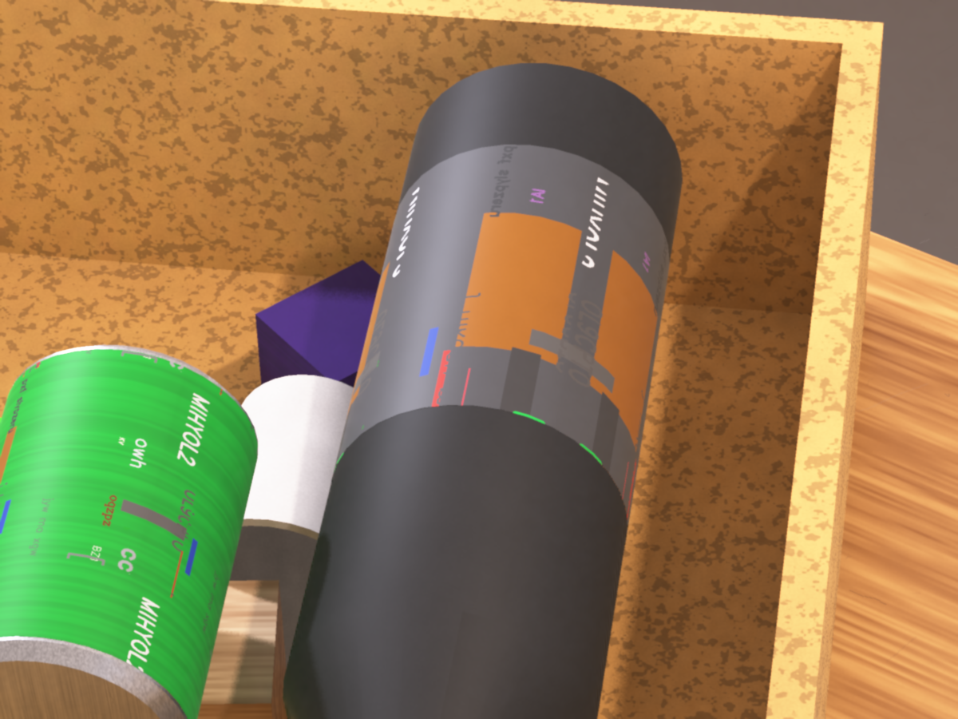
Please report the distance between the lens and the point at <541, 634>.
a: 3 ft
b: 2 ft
a
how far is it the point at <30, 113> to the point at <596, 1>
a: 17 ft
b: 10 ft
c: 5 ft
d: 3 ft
c
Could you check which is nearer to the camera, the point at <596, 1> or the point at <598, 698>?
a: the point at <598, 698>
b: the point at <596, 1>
a
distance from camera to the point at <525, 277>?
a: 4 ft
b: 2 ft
a
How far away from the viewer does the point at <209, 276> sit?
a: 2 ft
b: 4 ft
b
